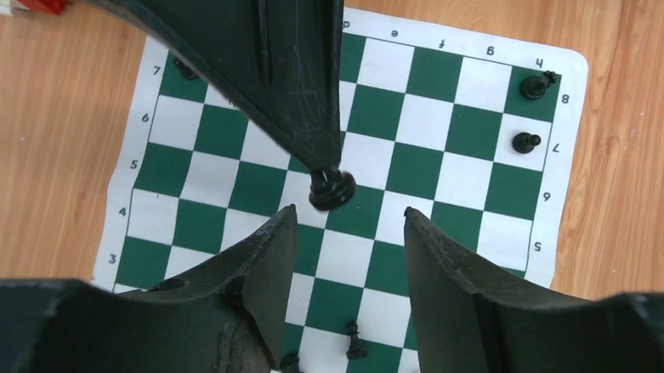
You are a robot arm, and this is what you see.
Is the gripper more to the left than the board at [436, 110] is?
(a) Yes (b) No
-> a
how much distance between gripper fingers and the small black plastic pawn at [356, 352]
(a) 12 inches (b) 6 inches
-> b
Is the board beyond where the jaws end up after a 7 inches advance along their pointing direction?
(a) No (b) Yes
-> a
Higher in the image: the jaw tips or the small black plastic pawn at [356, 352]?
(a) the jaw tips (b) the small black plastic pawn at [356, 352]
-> a
